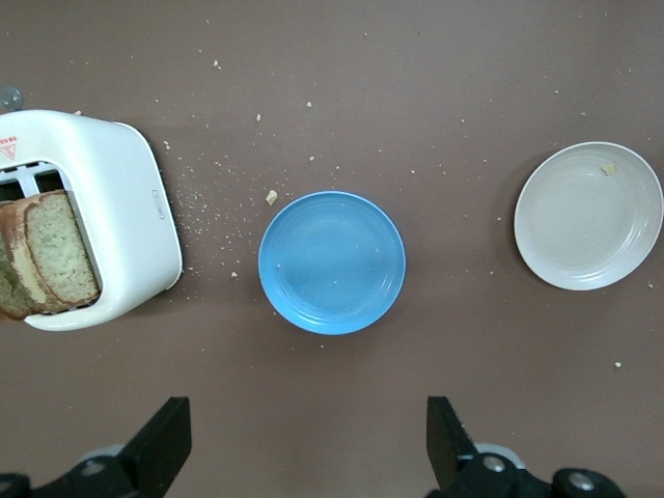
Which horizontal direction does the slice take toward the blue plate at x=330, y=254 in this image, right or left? Right
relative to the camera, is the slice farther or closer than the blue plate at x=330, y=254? Closer
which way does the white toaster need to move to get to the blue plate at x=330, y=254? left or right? Right
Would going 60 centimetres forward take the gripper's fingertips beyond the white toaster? Yes
